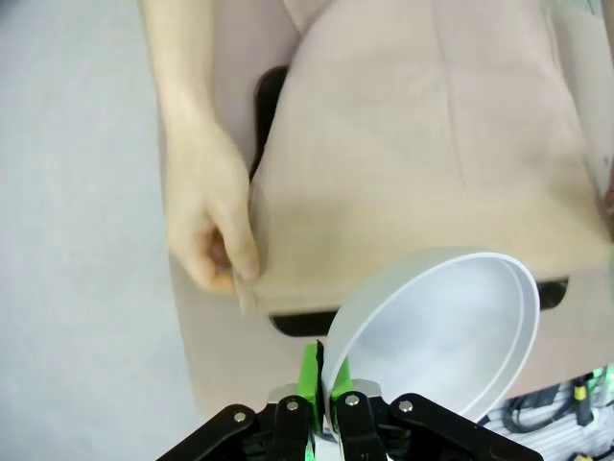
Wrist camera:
Operator: Going by depth from the camera, is the spot at pixel x=317, y=34 the nearer one relative to the spot at pixel x=258, y=357?
A. Yes
B. No
Robot: A. Yes
Operator: Going by depth from the camera, is the spot at pixel x=342, y=91 the nearer one relative to the spot at pixel x=508, y=365?
A. No
B. Yes
Robot: A. No
Operator: What distance separates the spot at pixel x=524, y=114 from the camera?
A. 83 cm
B. 55 cm
C. 125 cm
D. 37 cm
Robot: D. 37 cm
